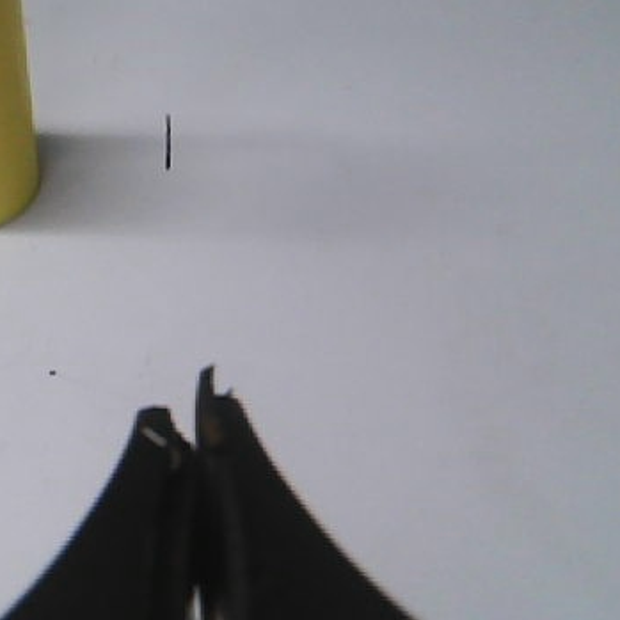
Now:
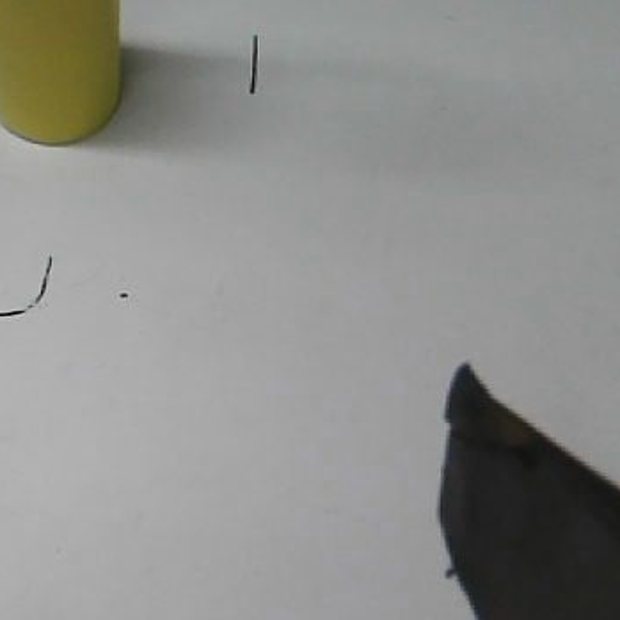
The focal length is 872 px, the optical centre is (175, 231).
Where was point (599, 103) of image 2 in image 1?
[488, 159]
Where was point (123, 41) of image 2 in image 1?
[38, 130]
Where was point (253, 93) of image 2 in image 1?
[168, 169]
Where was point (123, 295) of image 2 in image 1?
[52, 373]
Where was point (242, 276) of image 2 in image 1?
[165, 346]
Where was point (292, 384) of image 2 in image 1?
hidden
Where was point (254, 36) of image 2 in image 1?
[167, 116]
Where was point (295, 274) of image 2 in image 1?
[216, 340]
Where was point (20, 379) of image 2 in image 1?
out of view
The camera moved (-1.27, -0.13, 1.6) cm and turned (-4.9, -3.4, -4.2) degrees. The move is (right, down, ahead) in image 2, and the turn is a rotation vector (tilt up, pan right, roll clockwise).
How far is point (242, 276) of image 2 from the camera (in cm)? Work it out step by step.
Match in image 1: (165, 346)
Lens distortion: small
Corrected for the turn = (165, 346) rotated by (4.9, 3.4, 4.2) degrees = (211, 272)
Shift in x = 211 - 242 = -31 px
Pixels from centre = 211 - 175 = 36 px
Depth = (focal length · move right - pixels from centre · move ahead) / shift = (872 · (-1.27) - 36 · 1.6) / (-31) = (-1107.44 - 57.6) / (-31) = -1165.04 / (-31) = 37.6 cm
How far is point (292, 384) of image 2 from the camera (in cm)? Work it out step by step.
Match in image 1: hidden, so can't triangulate
Depth ≈ 35.9 cm
